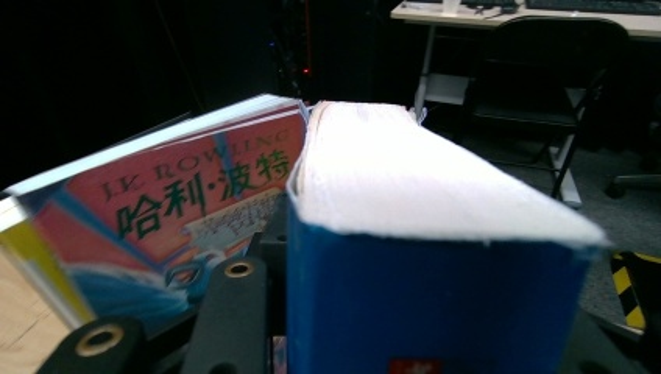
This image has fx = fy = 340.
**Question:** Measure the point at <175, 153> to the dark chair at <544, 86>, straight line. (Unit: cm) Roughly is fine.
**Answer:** about 173 cm

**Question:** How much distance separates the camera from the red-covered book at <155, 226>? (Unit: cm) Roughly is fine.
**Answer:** about 20 cm

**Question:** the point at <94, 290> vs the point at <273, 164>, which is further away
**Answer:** the point at <273, 164>

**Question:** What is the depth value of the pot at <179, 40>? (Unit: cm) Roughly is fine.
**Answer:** This photo doesn't show any pot.

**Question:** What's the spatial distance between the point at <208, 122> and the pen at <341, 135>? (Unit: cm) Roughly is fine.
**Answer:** I don't see a pen.

